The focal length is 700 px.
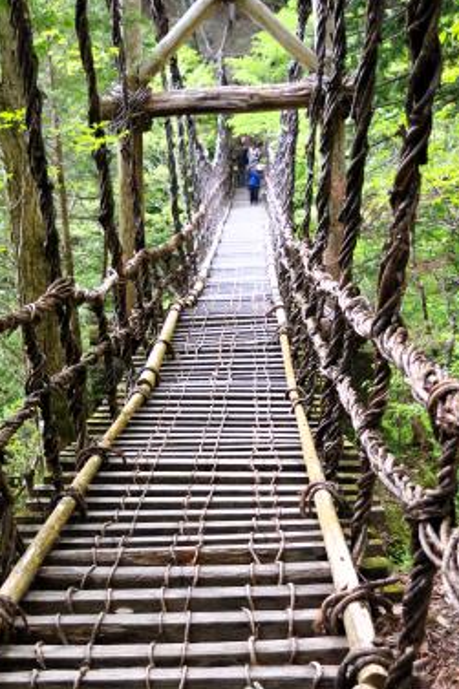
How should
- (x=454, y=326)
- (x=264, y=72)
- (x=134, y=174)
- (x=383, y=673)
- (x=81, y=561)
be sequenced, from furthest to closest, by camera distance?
(x=264, y=72), (x=454, y=326), (x=134, y=174), (x=81, y=561), (x=383, y=673)

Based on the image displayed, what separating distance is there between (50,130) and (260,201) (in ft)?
61.4

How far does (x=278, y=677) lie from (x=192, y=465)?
1.71 meters

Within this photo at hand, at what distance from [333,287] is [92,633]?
4.99ft

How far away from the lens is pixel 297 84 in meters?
7.83

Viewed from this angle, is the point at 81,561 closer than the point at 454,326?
Yes

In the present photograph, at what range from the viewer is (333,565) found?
2225 mm

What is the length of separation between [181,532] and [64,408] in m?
4.02

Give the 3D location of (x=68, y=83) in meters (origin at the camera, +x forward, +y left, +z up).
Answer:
(8.25, 1.85, 2.97)

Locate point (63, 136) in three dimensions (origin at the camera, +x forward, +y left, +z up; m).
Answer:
(8.54, 1.99, 2.47)

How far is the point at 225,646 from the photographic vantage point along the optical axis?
193 cm

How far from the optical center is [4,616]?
1971 millimetres

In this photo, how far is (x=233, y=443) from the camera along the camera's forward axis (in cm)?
375

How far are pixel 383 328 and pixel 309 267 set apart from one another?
1873 millimetres

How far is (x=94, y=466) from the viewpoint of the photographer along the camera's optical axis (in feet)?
10.7

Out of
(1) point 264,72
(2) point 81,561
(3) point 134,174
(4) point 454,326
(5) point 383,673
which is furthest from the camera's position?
(1) point 264,72

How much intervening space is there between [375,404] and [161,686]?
983 mm

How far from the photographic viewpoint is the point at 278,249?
939 cm

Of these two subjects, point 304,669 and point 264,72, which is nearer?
point 304,669

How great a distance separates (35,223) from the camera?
20.0 feet

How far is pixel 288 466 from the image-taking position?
132 inches

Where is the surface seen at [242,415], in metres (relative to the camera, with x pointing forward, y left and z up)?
(4.29, -0.08, -0.44)
